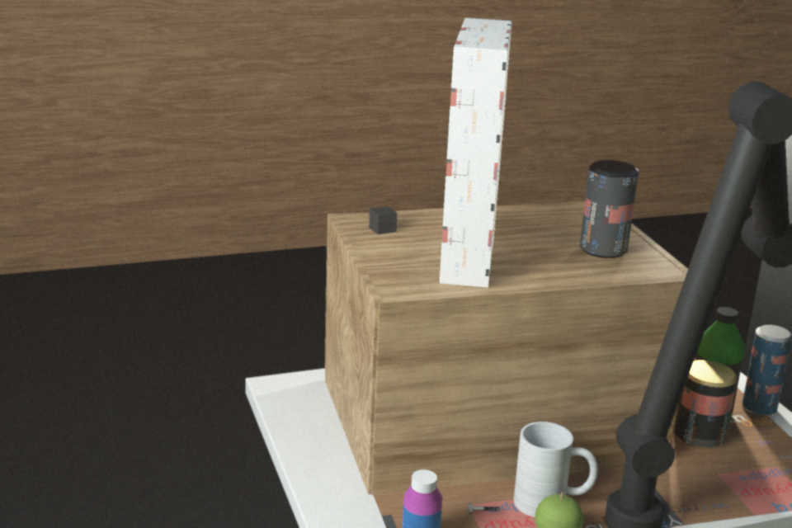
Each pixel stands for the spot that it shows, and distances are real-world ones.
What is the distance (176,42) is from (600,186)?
2.21 metres

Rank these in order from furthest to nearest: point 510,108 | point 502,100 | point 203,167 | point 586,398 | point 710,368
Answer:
point 510,108
point 203,167
point 710,368
point 586,398
point 502,100

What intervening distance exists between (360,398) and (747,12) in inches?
120.98

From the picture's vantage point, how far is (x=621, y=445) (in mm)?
1332

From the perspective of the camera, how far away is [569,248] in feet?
4.87

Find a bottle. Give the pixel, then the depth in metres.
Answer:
(422,502), 1.280 metres

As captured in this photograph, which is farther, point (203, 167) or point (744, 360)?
point (203, 167)

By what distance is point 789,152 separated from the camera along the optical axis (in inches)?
72.70

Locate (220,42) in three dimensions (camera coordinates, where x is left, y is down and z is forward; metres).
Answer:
(0.554, -0.700, 3.375)

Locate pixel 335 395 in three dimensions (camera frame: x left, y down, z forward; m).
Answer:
(0.091, 0.197, 1.602)

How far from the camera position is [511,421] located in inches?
55.82

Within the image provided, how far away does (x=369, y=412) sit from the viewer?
1.37 m

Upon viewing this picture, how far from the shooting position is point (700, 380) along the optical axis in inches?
59.43

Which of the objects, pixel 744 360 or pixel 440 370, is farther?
pixel 744 360

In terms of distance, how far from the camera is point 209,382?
2.86 meters

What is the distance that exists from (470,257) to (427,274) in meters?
0.07

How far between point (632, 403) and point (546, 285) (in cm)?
22.6

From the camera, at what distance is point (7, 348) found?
9.797ft
